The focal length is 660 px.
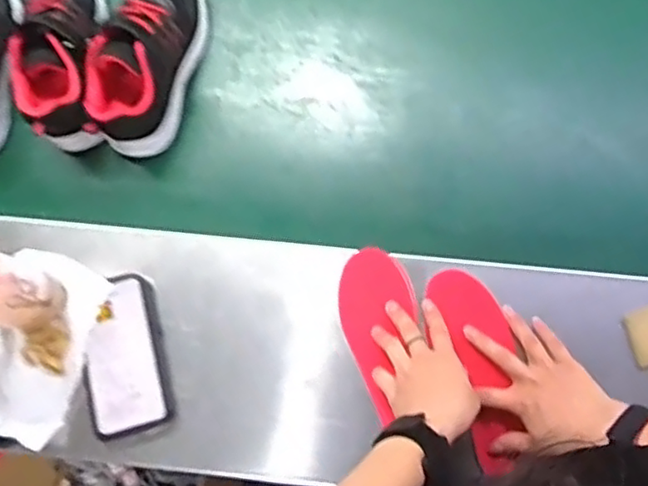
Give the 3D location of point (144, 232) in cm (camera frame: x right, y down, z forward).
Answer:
(-18.5, -1.1, 74.4)

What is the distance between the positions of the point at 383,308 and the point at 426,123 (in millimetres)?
223

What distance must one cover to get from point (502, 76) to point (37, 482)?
3.286 ft

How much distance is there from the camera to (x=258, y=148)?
782mm

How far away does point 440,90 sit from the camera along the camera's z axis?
75.1cm

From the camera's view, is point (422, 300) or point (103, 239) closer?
point (422, 300)

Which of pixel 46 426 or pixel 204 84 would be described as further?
pixel 204 84

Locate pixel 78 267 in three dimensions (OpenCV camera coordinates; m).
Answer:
(-0.251, 0.026, 0.752)

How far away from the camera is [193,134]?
0.81 m

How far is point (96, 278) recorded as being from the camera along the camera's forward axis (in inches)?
29.32

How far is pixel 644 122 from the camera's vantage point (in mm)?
705

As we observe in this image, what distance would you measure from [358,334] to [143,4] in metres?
0.42

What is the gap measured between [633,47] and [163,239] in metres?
0.57

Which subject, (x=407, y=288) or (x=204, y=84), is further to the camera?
(x=204, y=84)

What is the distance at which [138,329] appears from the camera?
72.7 centimetres

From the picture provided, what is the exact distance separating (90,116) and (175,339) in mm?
247

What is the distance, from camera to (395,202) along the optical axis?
738 mm

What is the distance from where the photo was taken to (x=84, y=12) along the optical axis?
823 millimetres

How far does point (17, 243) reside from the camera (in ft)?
2.55

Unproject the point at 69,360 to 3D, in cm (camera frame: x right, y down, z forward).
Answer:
(-25.5, 12.1, 73.8)
